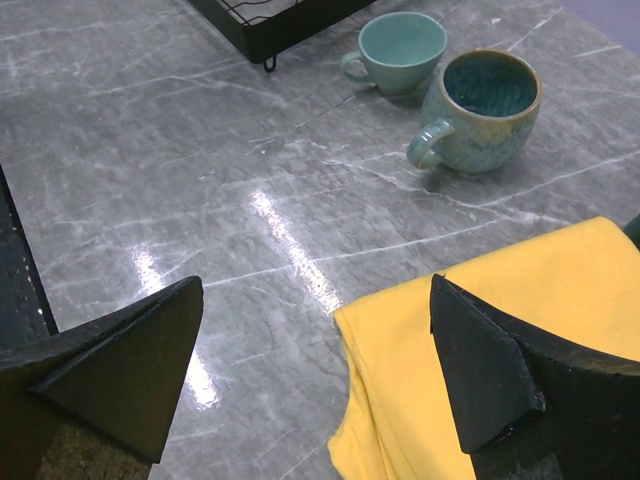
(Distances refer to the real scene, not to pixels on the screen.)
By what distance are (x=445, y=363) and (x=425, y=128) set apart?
272 mm

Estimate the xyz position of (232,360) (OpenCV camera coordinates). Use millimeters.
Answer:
(-82, 105, 338)

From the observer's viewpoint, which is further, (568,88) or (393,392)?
(568,88)

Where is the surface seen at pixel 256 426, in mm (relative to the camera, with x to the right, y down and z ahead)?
(-57, 152, 315)

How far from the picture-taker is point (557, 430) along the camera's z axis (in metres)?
0.065

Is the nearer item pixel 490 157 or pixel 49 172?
pixel 490 157

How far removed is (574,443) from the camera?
6.2 cm

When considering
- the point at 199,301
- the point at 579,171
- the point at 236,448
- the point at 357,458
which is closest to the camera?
the point at 199,301

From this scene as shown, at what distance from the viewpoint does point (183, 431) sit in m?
0.315

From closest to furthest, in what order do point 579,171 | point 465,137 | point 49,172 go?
point 465,137
point 579,171
point 49,172

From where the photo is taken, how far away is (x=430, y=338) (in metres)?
0.313

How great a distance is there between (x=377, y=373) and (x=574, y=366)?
25.0cm

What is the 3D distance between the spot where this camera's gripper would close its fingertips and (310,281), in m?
0.218

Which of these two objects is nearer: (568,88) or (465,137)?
(465,137)

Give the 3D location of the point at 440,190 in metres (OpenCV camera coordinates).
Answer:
(0.116, -0.049, 0.403)

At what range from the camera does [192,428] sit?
0.316 meters

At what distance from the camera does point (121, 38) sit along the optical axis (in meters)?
0.525

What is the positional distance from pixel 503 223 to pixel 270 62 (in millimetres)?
338

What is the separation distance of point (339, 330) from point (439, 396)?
97 millimetres

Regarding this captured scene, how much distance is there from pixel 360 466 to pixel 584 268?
9.38 inches

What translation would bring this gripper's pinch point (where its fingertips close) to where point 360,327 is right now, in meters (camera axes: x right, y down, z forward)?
(0.032, 0.054, 0.169)

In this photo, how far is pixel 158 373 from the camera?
0.111 meters

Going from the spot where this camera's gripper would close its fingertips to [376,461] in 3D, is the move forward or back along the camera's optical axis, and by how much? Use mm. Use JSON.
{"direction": "forward", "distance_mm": 132}

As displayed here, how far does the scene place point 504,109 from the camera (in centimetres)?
40.3

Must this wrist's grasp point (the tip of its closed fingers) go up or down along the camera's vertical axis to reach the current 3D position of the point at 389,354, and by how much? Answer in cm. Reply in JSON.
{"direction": "down", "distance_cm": 7.3}

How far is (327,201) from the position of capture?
403 millimetres

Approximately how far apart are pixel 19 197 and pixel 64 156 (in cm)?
6.4
